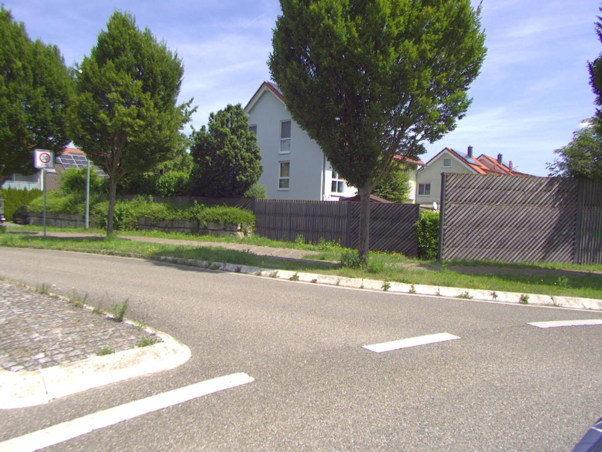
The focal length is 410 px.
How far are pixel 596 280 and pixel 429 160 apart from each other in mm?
35359

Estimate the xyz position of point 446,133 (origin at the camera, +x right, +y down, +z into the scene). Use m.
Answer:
(3.33, -2.06, 9.73)

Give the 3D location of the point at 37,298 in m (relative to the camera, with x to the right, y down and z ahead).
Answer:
(-3.73, 0.98, 5.59)

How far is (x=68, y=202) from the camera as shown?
2401cm

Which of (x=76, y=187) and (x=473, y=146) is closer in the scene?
(x=76, y=187)

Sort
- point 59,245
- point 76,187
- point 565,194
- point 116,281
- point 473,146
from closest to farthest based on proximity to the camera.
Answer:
point 116,281 < point 59,245 < point 565,194 < point 76,187 < point 473,146

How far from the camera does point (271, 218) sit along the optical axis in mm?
20121

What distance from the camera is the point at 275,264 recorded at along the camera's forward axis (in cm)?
1025

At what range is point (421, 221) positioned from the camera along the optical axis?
17.7 m

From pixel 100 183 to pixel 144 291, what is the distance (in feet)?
63.4

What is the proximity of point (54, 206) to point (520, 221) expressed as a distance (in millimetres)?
25124

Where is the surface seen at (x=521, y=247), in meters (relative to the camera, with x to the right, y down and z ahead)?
(7.43, 0.70, 14.52)

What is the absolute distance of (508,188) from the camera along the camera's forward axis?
46.7 feet

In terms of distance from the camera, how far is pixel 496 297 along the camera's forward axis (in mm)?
8199

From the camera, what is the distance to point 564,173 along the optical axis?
49.3 ft

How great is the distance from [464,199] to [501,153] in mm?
40479

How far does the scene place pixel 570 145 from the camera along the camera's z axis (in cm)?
1573

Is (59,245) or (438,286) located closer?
(438,286)

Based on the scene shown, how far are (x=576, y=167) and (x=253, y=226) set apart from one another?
13.2 metres

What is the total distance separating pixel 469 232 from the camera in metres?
14.1

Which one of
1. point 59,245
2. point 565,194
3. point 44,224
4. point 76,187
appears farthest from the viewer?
point 76,187

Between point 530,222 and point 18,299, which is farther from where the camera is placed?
point 530,222

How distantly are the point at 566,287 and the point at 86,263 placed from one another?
11056 mm
